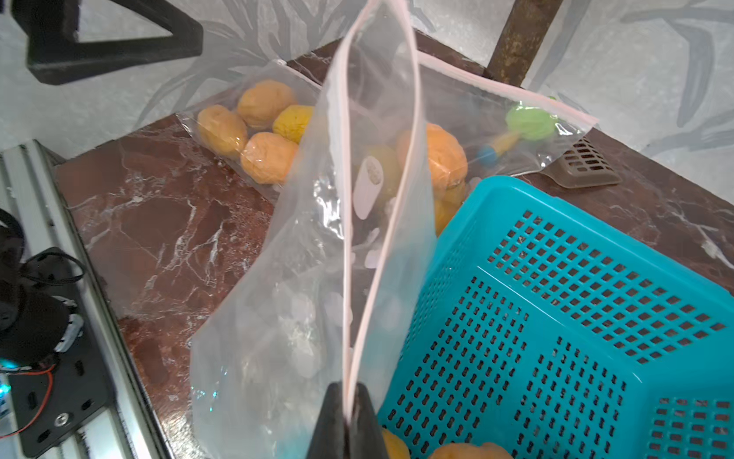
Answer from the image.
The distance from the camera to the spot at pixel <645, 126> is 50.4 cm.
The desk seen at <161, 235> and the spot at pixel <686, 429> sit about 54.9 cm from each other.
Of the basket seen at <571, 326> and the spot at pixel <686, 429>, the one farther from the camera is the basket seen at <571, 326>.
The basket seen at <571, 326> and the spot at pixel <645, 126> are 37.6 cm apart.
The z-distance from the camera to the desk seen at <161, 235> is 35.3 cm.
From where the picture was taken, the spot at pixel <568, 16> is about 50.0 cm away.
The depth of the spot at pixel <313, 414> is 15.9 cm.
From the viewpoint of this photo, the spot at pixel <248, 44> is 55.7 cm away.
